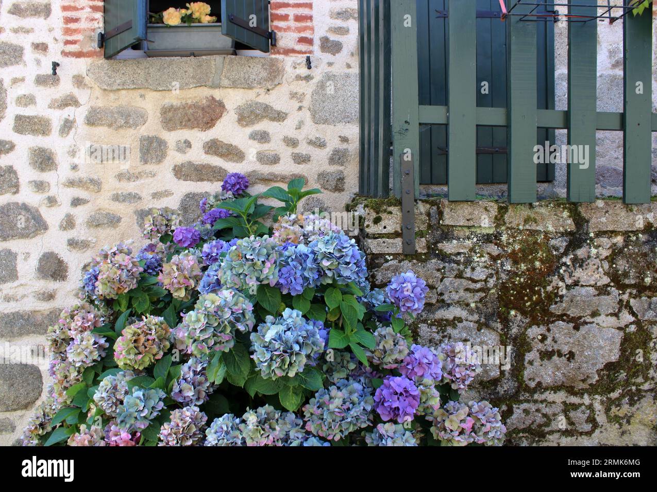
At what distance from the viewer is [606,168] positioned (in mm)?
3183

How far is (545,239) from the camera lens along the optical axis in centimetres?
224

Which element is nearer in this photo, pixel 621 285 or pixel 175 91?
pixel 621 285

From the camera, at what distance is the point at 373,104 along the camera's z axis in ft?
8.67

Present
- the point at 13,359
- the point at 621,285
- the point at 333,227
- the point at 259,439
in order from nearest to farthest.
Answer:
the point at 259,439, the point at 333,227, the point at 621,285, the point at 13,359

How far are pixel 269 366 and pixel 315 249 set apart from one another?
0.40 metres

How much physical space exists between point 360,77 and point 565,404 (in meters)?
2.04

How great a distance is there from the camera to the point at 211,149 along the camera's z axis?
119 inches

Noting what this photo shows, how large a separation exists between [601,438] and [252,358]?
172cm

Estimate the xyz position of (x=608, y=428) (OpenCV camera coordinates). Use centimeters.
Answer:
(127, 83, 228)

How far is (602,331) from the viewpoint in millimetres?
2258

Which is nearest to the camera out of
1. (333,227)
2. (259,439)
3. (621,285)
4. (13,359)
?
(259,439)

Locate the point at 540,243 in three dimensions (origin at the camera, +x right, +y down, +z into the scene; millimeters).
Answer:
(941, -12, 2234)

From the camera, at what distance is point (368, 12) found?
8.94ft

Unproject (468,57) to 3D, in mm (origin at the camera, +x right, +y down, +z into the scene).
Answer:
(614, -825, 2204)

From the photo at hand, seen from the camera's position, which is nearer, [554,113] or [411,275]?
[411,275]

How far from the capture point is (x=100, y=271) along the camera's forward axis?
212 cm

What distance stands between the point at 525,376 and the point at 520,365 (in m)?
0.06

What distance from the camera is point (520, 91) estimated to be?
7.29ft

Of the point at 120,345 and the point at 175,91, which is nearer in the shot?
the point at 120,345

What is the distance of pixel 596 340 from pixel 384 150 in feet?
4.26

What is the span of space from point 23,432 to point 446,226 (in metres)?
2.54

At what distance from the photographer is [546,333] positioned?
7.35ft
